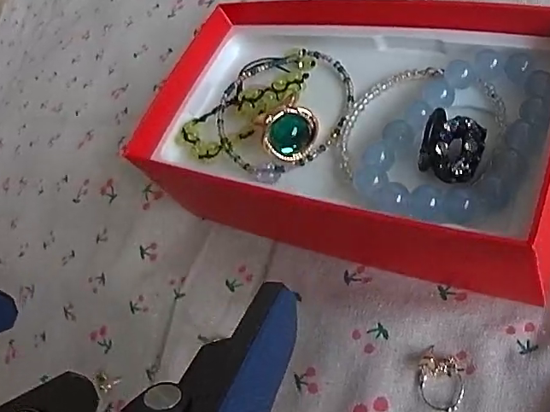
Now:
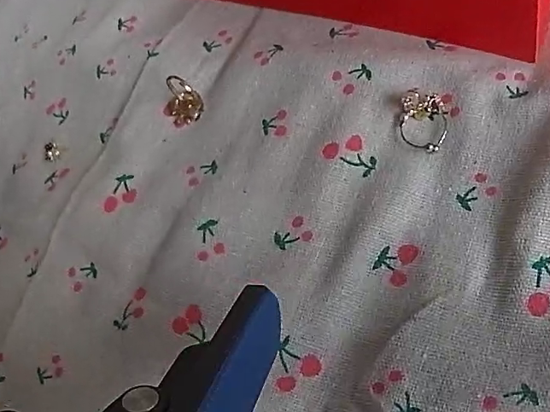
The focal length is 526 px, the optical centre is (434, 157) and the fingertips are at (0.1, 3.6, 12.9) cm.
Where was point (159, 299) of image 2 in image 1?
out of view
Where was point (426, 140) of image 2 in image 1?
[446, 399]
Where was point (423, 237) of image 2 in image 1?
out of view
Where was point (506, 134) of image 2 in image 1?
[518, 391]
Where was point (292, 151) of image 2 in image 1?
[326, 410]
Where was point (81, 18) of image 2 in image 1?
[104, 238]
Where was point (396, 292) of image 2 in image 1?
out of view
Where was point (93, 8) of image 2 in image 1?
[113, 227]
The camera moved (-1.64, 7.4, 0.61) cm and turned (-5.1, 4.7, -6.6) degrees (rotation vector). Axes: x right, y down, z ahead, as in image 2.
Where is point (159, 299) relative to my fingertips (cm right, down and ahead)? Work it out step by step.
In image 1: out of view, so can't triangulate
Estimated depth ≈ 15.0 cm
Right of the camera ≈ -8.9 cm
Down from the camera ≈ 4.6 cm
Offset = (right, down, depth) - fingertips = (-8.9, 4.6, 15.0) - (0.1, 3.6, 12.9) = (-9.0, 1.0, 2.1) cm
Would closing now pinch that exact spot? no
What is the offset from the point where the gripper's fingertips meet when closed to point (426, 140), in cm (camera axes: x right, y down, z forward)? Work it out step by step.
In image 1: (446, 399)
Lens distortion: too large to triangulate
Estimated depth ≈ 16.9 cm
Right of the camera = (x - centre x) × depth / focal length = (426 - 434) × 16.9 / 526 = -0.3 cm
Down from the camera = (y - centre y) × depth / focal length = (140 - 157) × 16.9 / 526 = -0.5 cm
Offset = (right, down, depth) - fingertips = (-0.3, -0.5, 16.9) - (0.1, 3.6, 12.9) = (-0.4, -4.1, 4.0) cm
Would closing now pinch that exact spot? no
